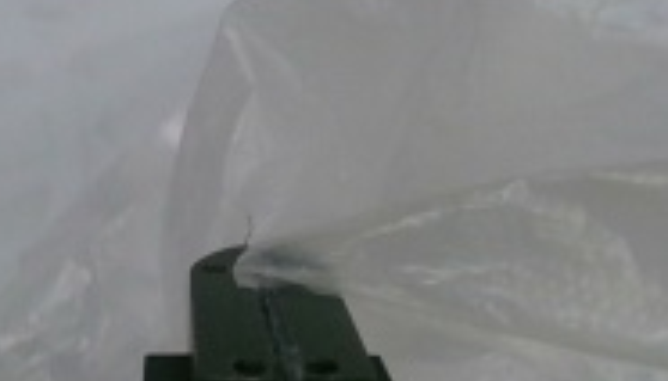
**From where this photo was taken, how far away is the spot at column 443, row 256? Roughly is fine. Tell me briefly.**
17 centimetres, roughly.

**From where this photo was taken, how far away is the spot at column 253, row 361? Roughly is fine. Tell me briefly.**
8 centimetres, roughly.

**From where this photo was taken, how far away is the spot at column 174, row 1? Roughly is fine. Tell me briefly.**
22 centimetres, roughly.

**From where this photo was taken, how far away is the spot at column 62, row 181? Roughly is fine. Tell me briefly.**
18 centimetres, roughly.

**From where this photo was taken, how far away is the spot at column 605, row 303? Roughly is fine. Tell me briefly.**
18 centimetres, roughly.

**From where this photo was taken, how far away is the spot at column 659, row 296? Roughly is fine. Tell me briefly.**
18 centimetres, roughly.

**What's the camera depth reading for the spot at column 526, row 350? Roughly is fine. Tell me briefly.**
I'd say 17 centimetres.

**The spot at column 253, row 361 is how far from the spot at column 443, row 256? Roughly is fine. Tell me briefly.**
Roughly 9 centimetres in a straight line.

